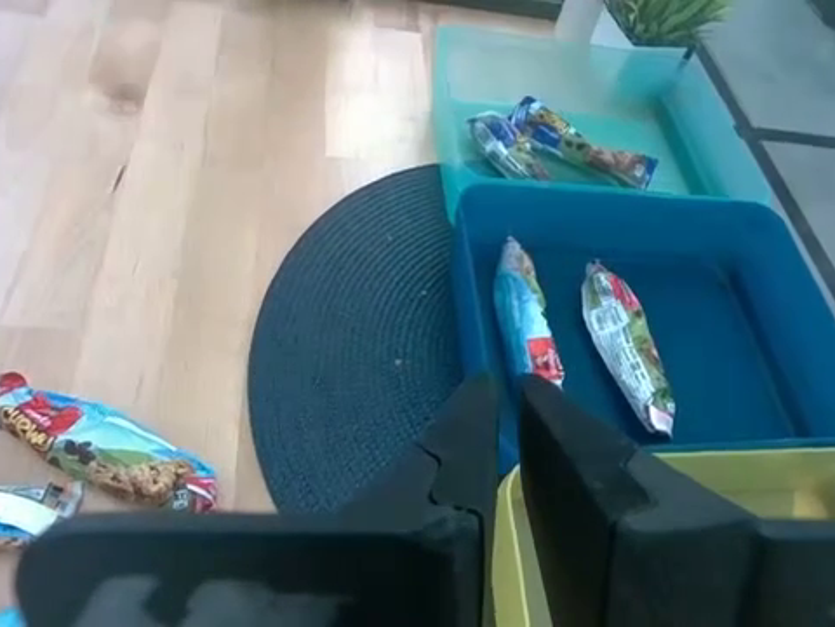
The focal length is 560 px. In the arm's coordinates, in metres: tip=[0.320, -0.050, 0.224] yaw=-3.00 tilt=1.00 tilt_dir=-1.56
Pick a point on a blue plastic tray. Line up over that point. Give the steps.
Blue plastic tray: at (769, 382)
Where the gripper would land: (378, 601)
Gap right in the image ~ 0.292 m
Gap up in the image ~ 0.160 m
Image right, in the arm's axes = (cos(yaw), sin(yaw)) = (cos(-3.00), sin(-3.00)) = (-0.990, -0.141)
Image up, in the arm's axes = (-sin(yaw), cos(yaw)) = (0.141, -0.990)
Move = gap right * image right + gap up * image up = 0.292 * (-0.990, -0.141) + 0.160 * (0.141, -0.990) = (-0.267, -0.200) m
New position = tip + move = (0.320, -0.050) + (-0.267, -0.200) = (0.053, -0.250) m
Distance to move = sqrt((-0.267)**2 + (-0.200)**2) = 0.334 m
Already lined up (within 0.02 m)? 0.334 >= 0.02, so no
